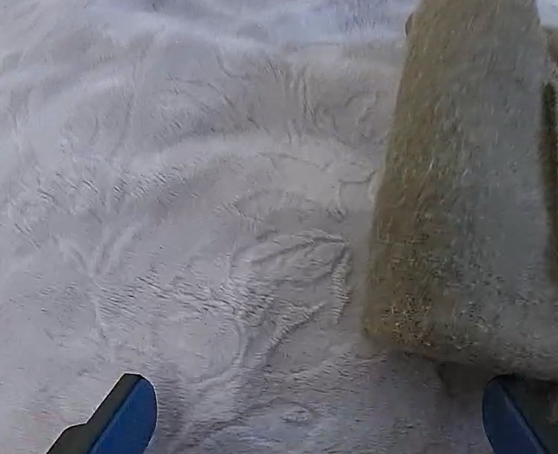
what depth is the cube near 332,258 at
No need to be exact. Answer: No cube in view.
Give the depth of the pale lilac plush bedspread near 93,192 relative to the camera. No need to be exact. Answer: About 16 cm.
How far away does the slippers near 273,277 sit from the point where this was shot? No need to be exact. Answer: Not in this picture.
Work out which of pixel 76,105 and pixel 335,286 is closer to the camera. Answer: Pixel 335,286.
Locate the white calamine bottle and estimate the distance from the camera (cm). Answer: No white calamine bottle in this image.
